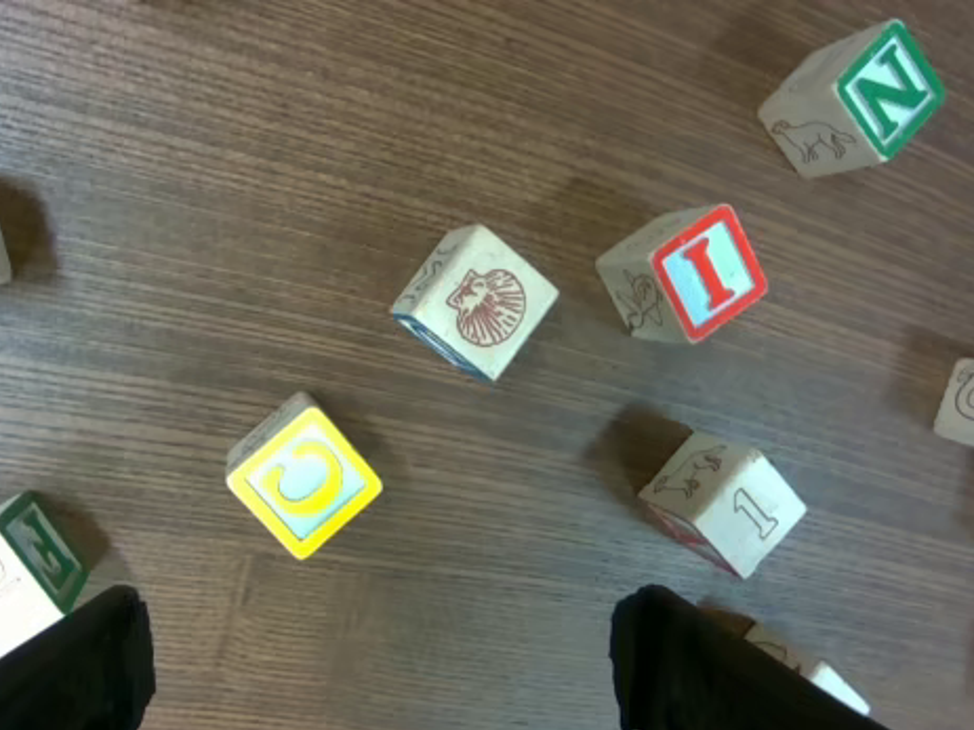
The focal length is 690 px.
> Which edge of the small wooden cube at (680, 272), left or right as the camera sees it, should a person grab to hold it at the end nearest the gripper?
left
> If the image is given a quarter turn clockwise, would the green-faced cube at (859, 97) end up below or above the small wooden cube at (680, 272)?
below
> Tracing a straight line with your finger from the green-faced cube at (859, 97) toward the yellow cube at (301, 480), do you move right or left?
left
